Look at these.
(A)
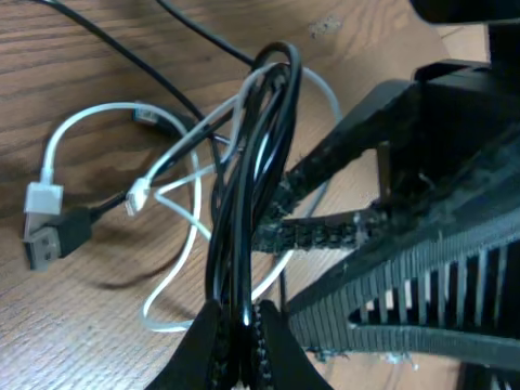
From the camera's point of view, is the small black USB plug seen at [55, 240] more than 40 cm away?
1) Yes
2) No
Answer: 2) No
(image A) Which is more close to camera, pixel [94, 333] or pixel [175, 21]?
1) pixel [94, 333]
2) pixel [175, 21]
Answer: 1) pixel [94, 333]
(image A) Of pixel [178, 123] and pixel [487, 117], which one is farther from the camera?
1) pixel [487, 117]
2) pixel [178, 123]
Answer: 2) pixel [178, 123]
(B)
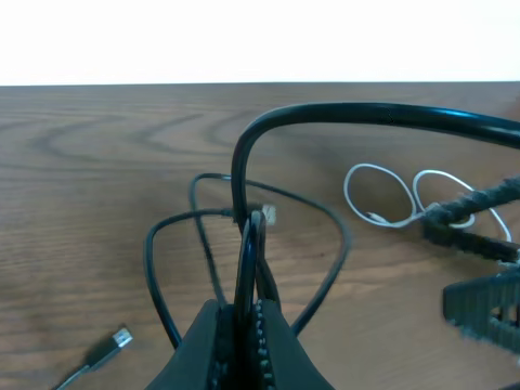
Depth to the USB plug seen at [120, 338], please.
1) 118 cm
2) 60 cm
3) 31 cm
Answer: 3) 31 cm
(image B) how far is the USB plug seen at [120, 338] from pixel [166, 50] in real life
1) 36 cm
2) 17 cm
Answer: 1) 36 cm
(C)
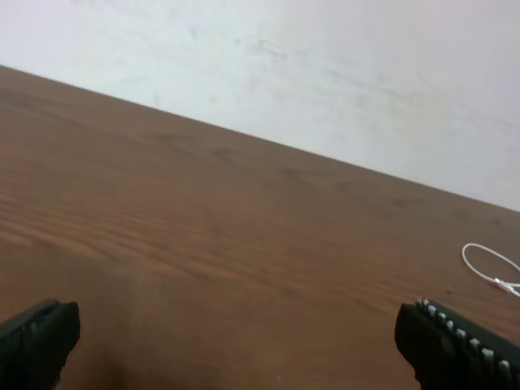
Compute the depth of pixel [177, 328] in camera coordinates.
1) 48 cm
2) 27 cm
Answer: 2) 27 cm
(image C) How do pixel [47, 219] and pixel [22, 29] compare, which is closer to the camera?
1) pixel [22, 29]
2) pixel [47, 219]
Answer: 2) pixel [47, 219]
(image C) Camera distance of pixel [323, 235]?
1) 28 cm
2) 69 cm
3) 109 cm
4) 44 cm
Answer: 4) 44 cm
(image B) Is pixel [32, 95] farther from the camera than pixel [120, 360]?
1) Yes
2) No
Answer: 1) Yes
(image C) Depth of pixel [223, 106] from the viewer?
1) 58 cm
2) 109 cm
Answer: 1) 58 cm
